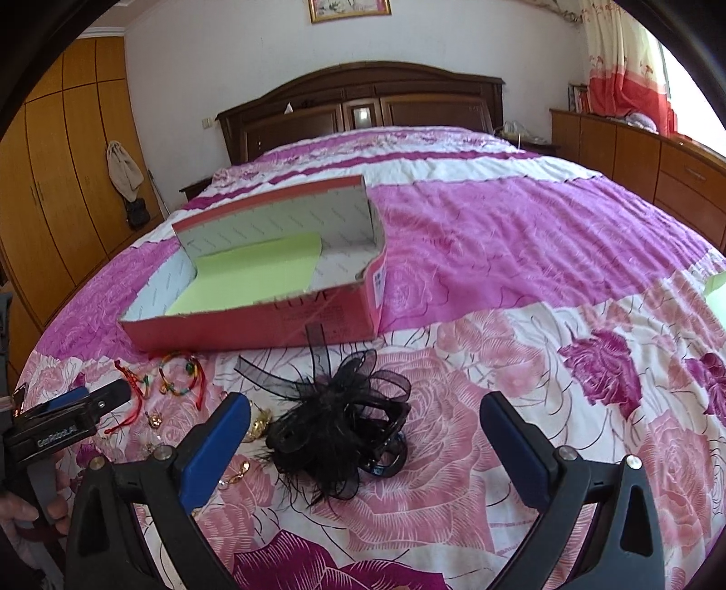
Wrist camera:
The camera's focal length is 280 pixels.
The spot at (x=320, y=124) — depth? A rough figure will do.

The spot at (x=320, y=124) has a depth from the camera of 59 in.

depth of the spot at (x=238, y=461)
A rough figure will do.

In this image, the depth of the spot at (x=238, y=461) is roughly 6 in.

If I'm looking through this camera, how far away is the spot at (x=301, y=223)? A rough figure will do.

From the lens, the spot at (x=301, y=223) is about 12 in away.

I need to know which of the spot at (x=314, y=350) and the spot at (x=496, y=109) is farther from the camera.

Checking the spot at (x=314, y=350) against the spot at (x=496, y=109), the farther from the camera turns out to be the spot at (x=496, y=109).

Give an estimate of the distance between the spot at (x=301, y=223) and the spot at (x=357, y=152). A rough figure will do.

The Euclidean distance from the spot at (x=301, y=223) to the spot at (x=357, y=152) measures 35 in.

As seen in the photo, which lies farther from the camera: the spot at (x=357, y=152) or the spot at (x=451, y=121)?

Comparing how far the spot at (x=357, y=152) and the spot at (x=451, y=121) are from the camera, the farther is the spot at (x=451, y=121).

